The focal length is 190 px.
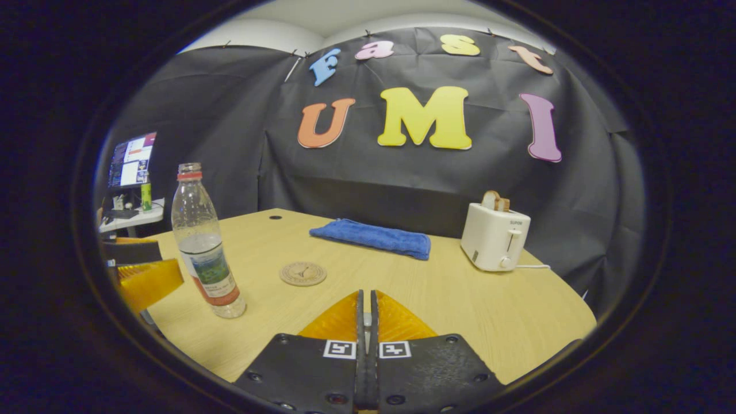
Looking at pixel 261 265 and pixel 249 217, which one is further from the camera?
pixel 249 217

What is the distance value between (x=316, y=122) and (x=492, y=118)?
2.670 feet

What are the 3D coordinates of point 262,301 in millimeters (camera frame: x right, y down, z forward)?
(-167, 158, 218)

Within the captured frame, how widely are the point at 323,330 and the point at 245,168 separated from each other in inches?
45.38

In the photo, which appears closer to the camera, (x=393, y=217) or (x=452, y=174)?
(x=452, y=174)

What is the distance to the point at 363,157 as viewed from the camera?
0.723 meters

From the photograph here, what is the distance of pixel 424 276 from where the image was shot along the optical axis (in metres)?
0.357

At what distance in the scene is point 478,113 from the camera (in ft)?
1.587

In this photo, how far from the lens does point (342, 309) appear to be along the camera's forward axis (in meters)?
0.110

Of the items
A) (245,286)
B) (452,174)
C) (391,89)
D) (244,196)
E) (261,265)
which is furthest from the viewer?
(244,196)

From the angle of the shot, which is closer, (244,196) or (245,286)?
(245,286)

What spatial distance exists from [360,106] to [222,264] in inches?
33.57

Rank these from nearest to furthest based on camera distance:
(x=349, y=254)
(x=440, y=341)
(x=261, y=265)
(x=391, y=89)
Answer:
(x=440, y=341), (x=261, y=265), (x=349, y=254), (x=391, y=89)

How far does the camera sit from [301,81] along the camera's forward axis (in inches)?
34.77

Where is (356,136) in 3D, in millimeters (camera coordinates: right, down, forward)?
(-58, -371, 735)

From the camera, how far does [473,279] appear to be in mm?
334

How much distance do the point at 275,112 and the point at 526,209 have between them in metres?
1.454

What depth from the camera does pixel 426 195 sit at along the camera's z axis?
2.044 ft

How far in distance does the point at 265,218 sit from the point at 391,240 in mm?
529

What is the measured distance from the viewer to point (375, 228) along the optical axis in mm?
585

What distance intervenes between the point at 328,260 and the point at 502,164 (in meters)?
0.623

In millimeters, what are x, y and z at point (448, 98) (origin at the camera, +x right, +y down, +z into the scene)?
(303, -498, 528)

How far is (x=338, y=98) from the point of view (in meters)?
0.771
